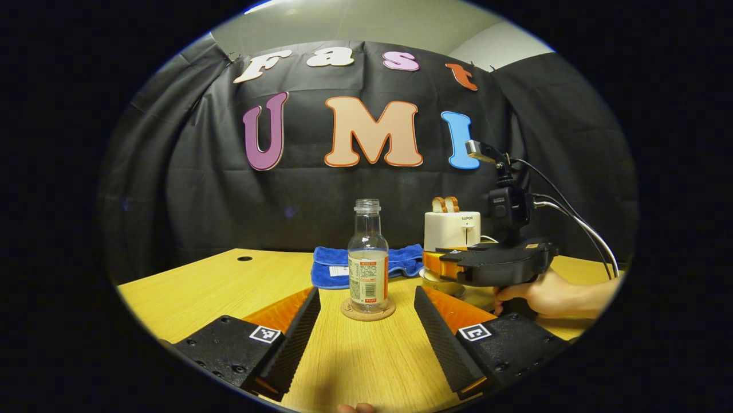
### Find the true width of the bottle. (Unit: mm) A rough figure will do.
61

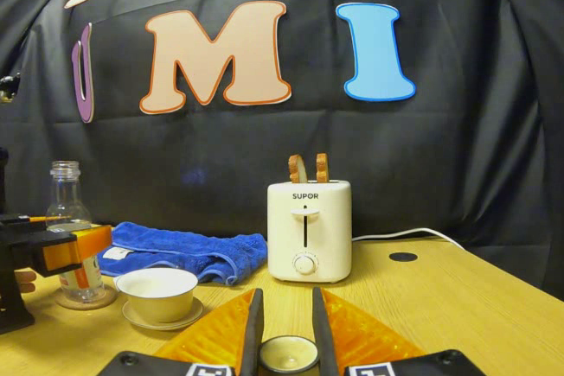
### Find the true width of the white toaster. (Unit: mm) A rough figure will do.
124

